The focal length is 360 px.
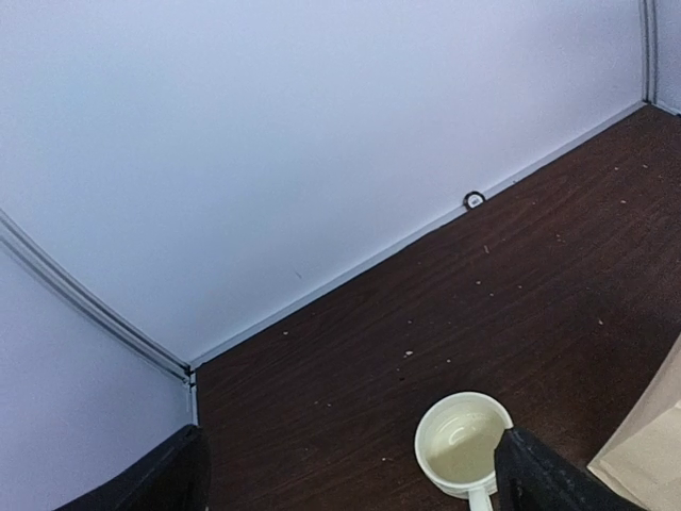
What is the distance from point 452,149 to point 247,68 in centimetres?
33.5

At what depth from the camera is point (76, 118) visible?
33.5cm

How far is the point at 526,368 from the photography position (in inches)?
14.71

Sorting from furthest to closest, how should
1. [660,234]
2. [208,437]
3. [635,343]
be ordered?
1. [208,437]
2. [660,234]
3. [635,343]

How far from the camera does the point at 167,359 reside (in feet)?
1.982

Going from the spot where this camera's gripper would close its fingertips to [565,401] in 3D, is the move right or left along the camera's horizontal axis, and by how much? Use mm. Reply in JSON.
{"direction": "right", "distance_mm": 237}

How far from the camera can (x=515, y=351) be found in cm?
39.3

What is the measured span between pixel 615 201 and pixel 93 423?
33.19 inches

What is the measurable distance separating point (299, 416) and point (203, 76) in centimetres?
46.0

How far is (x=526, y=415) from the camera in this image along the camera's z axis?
0.339m

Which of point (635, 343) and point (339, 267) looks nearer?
point (635, 343)

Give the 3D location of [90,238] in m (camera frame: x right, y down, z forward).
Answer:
(-0.384, -0.040, 0.435)

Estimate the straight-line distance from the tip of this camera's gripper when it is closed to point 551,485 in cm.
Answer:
5.5

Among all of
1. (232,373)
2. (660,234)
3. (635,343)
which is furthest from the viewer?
(232,373)

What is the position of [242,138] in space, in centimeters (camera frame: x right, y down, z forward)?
(-14.1, -16.6, 43.3)

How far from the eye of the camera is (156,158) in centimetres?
40.8

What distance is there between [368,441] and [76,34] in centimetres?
61.0

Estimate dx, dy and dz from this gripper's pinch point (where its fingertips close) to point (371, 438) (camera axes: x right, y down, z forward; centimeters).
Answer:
(2.5, 15.5, 30.7)

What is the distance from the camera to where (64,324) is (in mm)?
417

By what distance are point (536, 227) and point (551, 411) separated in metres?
0.281

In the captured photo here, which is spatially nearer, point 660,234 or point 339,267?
point 660,234

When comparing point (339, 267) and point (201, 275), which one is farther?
point (339, 267)

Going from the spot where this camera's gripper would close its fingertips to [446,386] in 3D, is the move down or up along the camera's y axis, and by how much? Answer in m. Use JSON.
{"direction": "down", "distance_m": 0.092}

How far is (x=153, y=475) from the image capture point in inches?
2.51

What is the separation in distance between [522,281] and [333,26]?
415 millimetres

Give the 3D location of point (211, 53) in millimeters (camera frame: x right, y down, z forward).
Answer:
(-166, -254, 355)

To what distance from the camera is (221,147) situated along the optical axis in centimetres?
43.2
